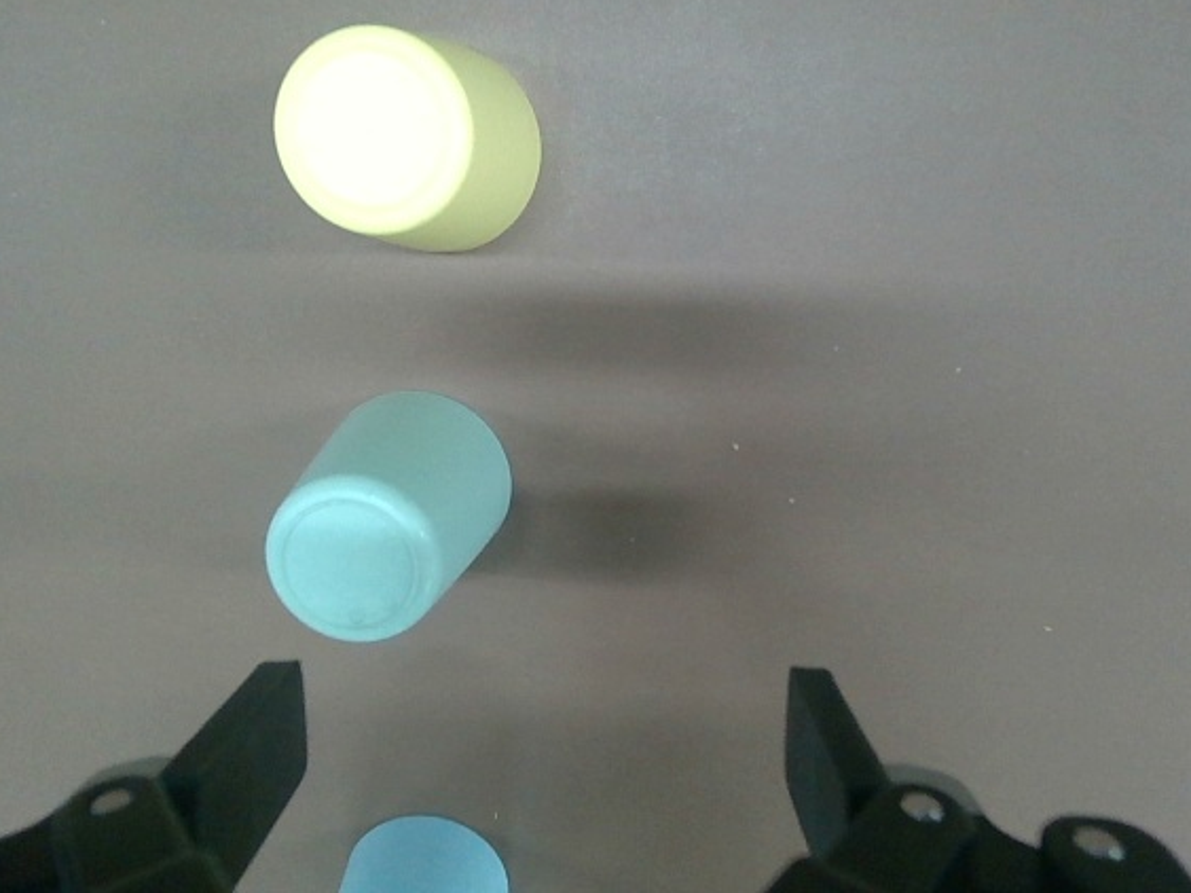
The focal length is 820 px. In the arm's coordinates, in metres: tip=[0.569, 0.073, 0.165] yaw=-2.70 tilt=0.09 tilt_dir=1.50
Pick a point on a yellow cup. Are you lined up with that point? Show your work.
Yellow cup: pixel (407, 136)
Where the gripper would land: (594, 457)
Offset right in the picture: about -0.046 m
Offset up in the picture: about 0.116 m
Picture right, in the arm's axes = (cos(yaw), sin(yaw)) = (cos(-2.70), sin(-2.70)) = (-0.904, -0.427)
Picture up, in the arm's axes = (-sin(yaw), cos(yaw)) = (0.427, -0.904)
Move = offset right * picture right + offset up * picture up = -0.046 * (-0.904, -0.427) + 0.116 * (0.427, -0.904) = (0.091, -0.085) m
Goal = tip + move = (0.569, 0.073) + (0.091, -0.085) = (0.660, -0.012) m
Distance to move = sqrt(0.091^2 + (-0.085)^2) = 0.125 m
Lined up (within 0.02 m)? 0.125 >= 0.02, so no
